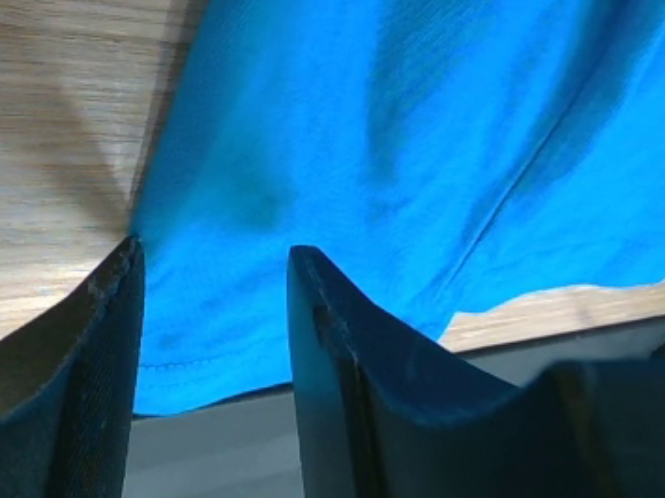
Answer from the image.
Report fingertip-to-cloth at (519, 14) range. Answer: roughly 0.074 m
